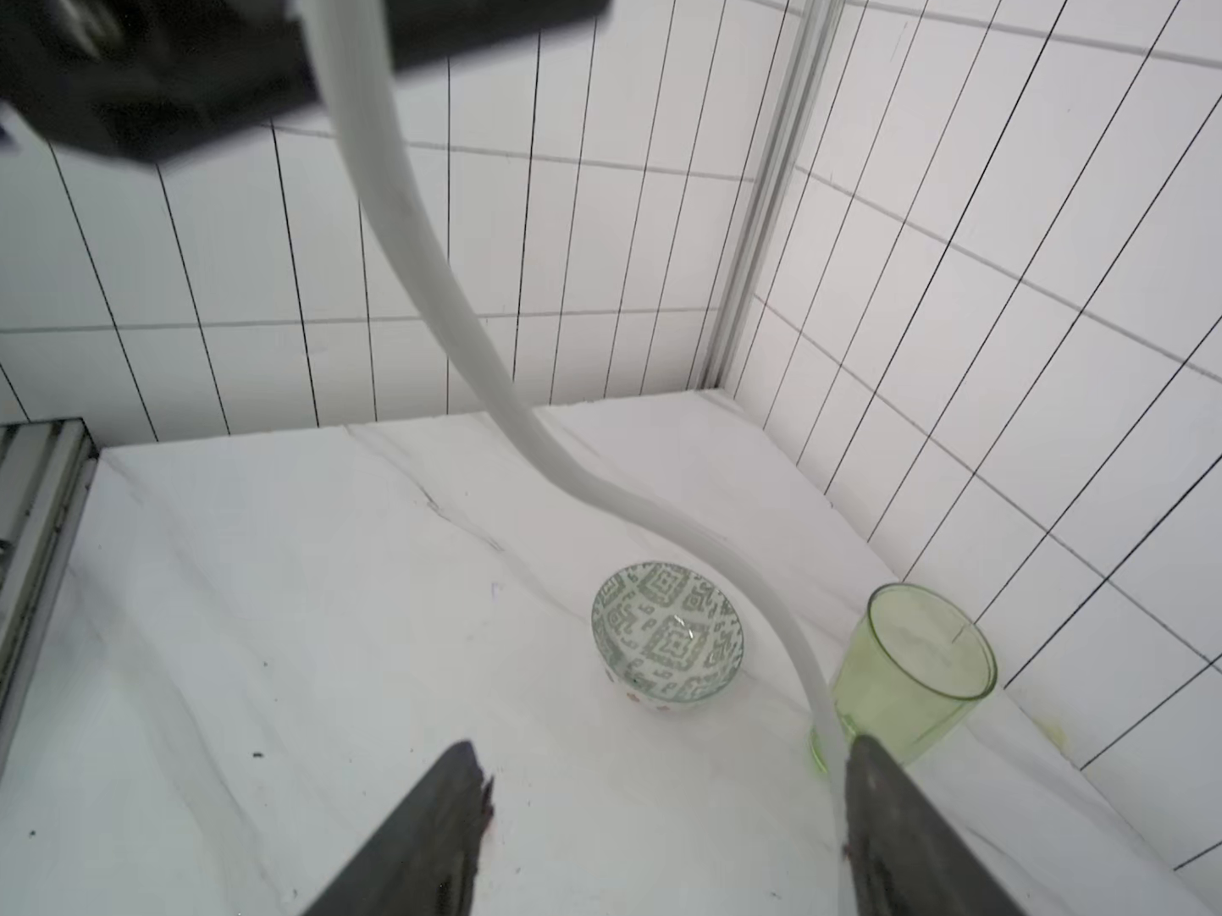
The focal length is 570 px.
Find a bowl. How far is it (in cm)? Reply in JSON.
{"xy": [666, 629], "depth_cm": 47.4}
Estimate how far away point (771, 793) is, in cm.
41.2
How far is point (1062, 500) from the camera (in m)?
0.488
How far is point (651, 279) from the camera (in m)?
0.729
